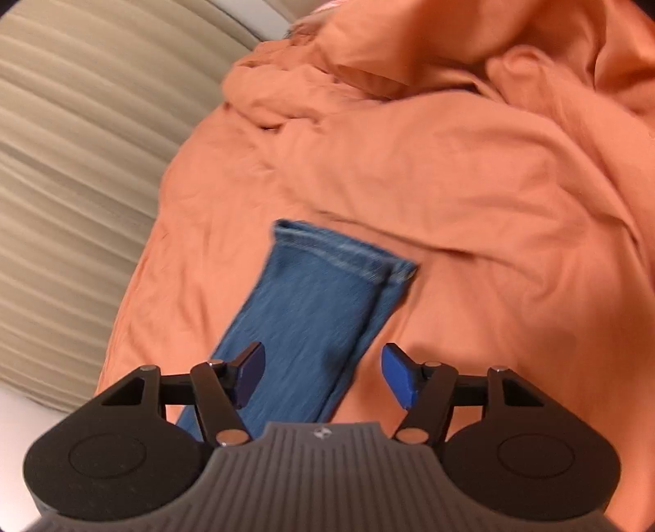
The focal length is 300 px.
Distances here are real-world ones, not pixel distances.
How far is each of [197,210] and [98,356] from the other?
4.373 ft

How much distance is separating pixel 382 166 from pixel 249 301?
21.8cm

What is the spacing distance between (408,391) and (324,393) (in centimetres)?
14.7

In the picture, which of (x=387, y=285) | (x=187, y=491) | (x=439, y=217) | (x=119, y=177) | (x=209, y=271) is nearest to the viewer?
(x=187, y=491)

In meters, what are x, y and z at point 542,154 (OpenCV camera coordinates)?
(0.102, -0.059, 0.111)

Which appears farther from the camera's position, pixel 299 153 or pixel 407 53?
pixel 299 153

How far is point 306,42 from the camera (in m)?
0.690

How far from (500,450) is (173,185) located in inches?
30.39

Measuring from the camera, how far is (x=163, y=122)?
115.0 centimetres

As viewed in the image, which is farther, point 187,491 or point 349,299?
point 349,299

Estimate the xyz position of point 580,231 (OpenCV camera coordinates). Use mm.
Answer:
(107, -20, 96)

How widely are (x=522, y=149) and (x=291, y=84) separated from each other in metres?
0.343

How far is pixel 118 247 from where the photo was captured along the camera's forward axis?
1.201 meters

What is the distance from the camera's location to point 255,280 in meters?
0.348

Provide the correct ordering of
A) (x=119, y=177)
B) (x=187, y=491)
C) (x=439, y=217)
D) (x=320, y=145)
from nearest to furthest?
(x=187, y=491) < (x=439, y=217) < (x=320, y=145) < (x=119, y=177)

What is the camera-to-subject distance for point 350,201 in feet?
0.795

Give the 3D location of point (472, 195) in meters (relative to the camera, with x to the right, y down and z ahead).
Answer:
(0.072, -0.042, 0.138)

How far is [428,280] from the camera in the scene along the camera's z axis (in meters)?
0.188

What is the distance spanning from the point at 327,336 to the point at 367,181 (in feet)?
0.402

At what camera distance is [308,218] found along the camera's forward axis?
1.068ft

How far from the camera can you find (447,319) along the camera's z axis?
0.554ft

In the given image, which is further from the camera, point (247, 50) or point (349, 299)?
point (247, 50)

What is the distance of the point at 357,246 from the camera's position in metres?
0.217
